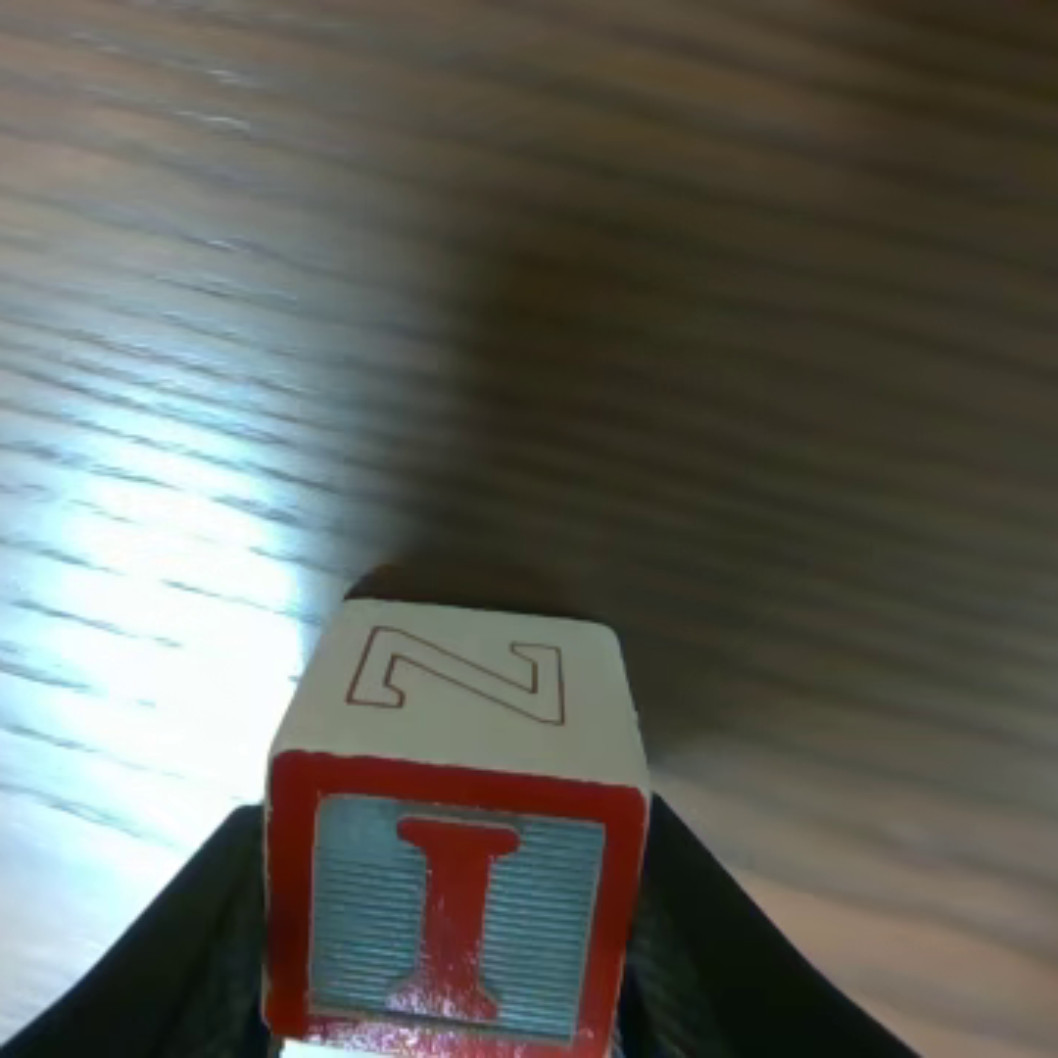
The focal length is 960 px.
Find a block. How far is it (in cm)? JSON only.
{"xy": [459, 797], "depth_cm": 7.3}
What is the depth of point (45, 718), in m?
0.11
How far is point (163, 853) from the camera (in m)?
0.12
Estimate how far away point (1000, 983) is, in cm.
11.4
